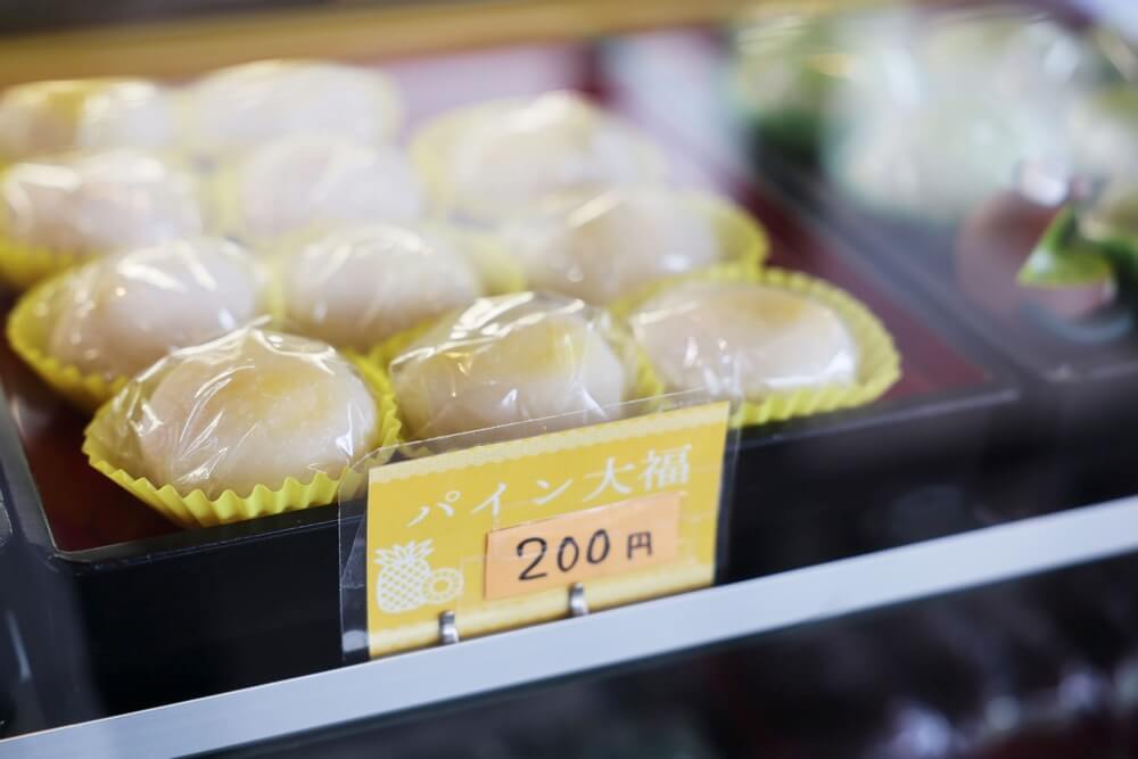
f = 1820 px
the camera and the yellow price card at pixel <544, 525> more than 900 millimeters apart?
No.
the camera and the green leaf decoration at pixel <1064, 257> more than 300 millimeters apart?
Yes.
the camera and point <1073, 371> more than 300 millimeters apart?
Yes.
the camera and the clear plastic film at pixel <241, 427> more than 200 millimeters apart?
Yes.
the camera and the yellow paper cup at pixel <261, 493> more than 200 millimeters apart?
Yes.
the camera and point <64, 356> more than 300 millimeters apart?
Yes.
